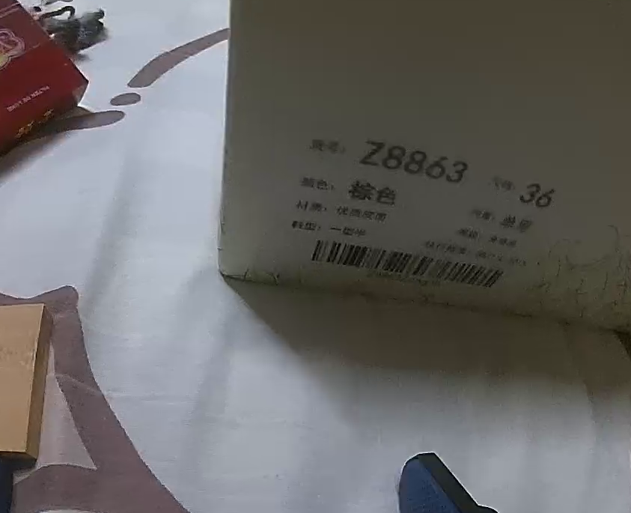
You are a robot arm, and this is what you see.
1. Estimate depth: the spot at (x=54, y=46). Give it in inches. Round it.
~6 inches
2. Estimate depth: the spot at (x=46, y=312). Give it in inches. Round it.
~4 inches
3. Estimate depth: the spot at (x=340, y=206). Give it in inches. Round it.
~5 inches
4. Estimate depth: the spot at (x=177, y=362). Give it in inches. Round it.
~5 inches
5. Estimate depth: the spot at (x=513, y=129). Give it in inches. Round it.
~4 inches
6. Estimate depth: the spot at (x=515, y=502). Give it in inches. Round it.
~4 inches
